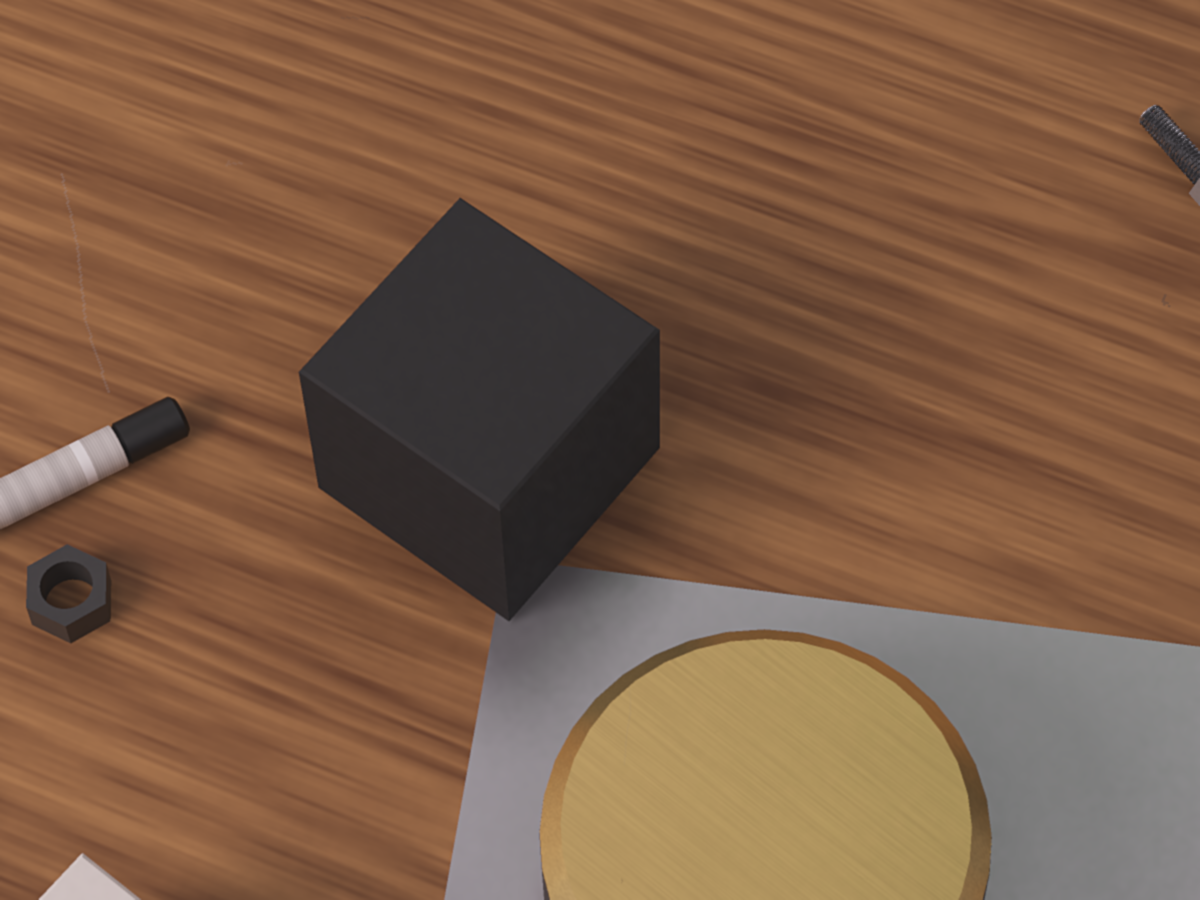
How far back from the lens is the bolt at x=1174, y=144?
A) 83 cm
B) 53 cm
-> A
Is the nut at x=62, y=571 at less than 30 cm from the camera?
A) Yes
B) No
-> B
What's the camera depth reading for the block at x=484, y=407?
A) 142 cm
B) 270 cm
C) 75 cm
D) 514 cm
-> C
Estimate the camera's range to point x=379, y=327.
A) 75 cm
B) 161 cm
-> A
